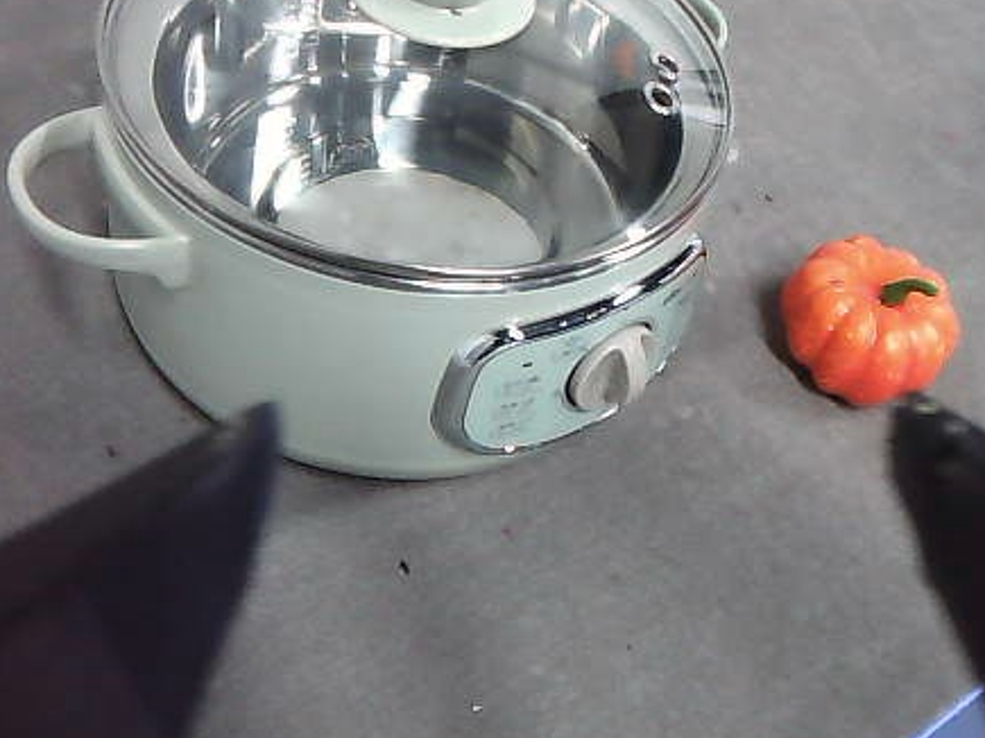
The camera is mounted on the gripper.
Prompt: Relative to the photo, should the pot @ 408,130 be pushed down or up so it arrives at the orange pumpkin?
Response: down

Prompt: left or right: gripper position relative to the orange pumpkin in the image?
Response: left

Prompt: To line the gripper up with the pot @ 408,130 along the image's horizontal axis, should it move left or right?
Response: left

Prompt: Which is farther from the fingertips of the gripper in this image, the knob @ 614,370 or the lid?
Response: the lid

